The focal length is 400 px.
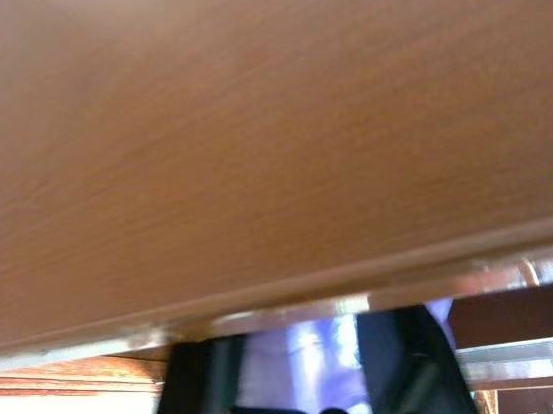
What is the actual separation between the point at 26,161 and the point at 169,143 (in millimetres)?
53

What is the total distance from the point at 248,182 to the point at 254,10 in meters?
0.037

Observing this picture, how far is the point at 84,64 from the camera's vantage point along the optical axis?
4.75 inches

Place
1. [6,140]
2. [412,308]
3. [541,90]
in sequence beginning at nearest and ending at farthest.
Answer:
1. [541,90]
2. [412,308]
3. [6,140]

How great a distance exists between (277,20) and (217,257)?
4.7 cm

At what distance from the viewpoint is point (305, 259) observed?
0.214ft

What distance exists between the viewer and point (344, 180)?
2.54 inches

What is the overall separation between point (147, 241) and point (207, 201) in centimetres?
1.6

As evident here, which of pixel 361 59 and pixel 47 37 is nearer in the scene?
pixel 361 59

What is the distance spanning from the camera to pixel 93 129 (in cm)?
11.4

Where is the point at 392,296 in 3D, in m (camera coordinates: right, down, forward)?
(0.018, 0.014, 0.062)

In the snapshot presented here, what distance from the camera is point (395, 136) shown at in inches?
2.45

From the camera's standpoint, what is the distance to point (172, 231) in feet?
0.261

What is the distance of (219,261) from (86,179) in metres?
0.057

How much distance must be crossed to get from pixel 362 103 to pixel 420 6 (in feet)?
0.059

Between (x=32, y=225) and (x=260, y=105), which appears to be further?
(x=32, y=225)

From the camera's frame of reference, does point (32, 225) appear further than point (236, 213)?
Yes

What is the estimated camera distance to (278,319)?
0.234 ft

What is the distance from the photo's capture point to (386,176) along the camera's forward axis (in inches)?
2.42

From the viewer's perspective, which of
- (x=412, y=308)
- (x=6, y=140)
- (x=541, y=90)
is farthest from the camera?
(x=6, y=140)

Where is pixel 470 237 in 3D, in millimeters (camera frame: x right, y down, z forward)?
(27, 4, 56)

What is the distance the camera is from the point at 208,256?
74 mm

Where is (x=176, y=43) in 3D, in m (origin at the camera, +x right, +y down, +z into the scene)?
(-0.027, -0.043, 0.105)
